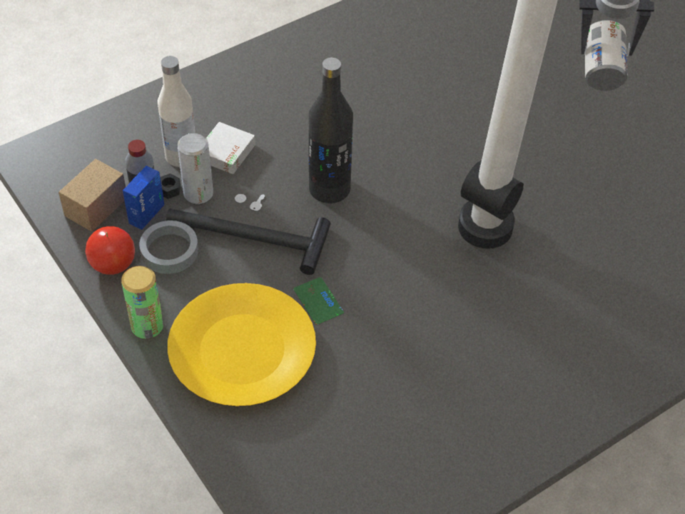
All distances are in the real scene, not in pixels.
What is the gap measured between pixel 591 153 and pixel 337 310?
603mm

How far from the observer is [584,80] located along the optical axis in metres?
2.373

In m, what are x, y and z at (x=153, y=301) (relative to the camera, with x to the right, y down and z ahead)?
(-0.299, 0.071, 1.902)

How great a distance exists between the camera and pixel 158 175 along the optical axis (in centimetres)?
208.4

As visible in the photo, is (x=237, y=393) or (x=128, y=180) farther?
(x=128, y=180)

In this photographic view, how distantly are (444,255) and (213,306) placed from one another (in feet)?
1.352

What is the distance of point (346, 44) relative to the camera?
242.4 cm

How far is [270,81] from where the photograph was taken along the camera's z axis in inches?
92.69

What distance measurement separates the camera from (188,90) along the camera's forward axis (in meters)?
2.334

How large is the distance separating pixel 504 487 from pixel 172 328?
0.589 meters

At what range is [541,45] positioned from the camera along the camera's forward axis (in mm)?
1798

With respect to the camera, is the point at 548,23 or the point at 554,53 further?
the point at 554,53

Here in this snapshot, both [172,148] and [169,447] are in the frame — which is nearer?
[172,148]

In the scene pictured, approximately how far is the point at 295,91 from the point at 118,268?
552 mm

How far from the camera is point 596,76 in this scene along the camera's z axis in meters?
2.151

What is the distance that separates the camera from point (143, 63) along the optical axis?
10.704 feet

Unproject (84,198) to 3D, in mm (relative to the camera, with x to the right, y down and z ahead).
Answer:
(-445, -102, 2071)

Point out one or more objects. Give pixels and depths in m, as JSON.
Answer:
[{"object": "box", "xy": [93, 195], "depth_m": 2.075}, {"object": "bottle", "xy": [330, 138], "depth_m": 2.029}]
